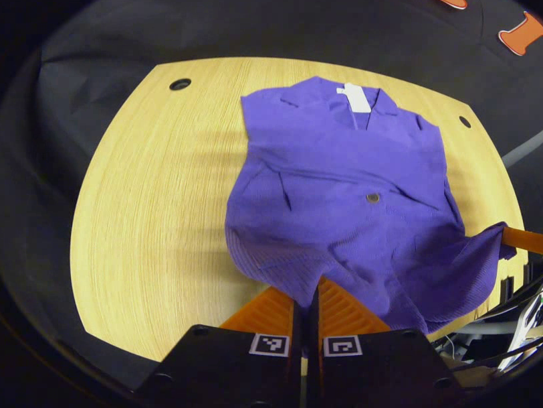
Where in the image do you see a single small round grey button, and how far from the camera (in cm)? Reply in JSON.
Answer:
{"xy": [372, 197], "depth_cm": 31.8}

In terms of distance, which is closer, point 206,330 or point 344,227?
point 206,330

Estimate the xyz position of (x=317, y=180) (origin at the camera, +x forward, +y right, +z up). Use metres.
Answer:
(0.324, 0.072, 0.041)

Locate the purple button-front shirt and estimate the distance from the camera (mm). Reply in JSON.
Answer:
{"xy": [344, 196], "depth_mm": 317}

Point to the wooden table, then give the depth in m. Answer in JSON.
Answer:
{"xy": [157, 216], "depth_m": 0.297}

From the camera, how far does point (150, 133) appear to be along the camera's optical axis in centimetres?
35.7

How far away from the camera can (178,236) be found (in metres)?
0.288

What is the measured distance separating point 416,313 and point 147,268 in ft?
1.263

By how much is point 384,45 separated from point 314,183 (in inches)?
19.26

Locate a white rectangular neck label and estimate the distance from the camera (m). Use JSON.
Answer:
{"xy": [356, 98], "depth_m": 0.410}

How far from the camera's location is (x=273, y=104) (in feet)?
1.265

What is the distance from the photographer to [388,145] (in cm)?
35.5

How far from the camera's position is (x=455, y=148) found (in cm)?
39.1

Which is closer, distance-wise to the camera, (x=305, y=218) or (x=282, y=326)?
(x=282, y=326)

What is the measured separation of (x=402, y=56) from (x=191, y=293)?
0.773m

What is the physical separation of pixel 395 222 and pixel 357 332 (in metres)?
0.278

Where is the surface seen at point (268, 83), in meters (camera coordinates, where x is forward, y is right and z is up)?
(0.432, -0.018, 0.320)

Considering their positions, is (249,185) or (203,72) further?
(203,72)

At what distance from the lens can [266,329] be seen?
0.086 metres

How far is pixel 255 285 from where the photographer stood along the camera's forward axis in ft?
0.881

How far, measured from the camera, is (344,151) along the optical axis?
34.3 centimetres
